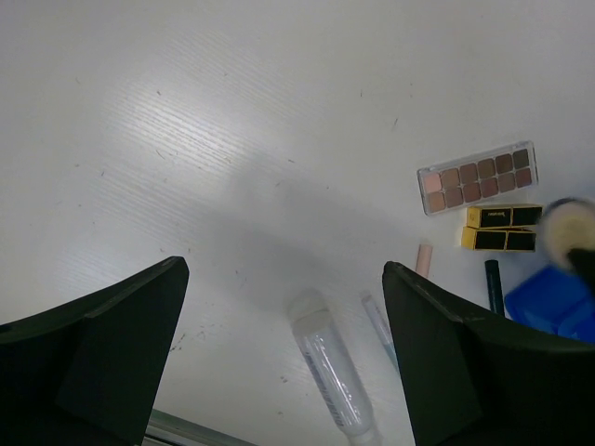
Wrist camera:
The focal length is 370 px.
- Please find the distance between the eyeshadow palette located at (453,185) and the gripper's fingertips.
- The eyeshadow palette located at (453,185) is 0.298 m away.
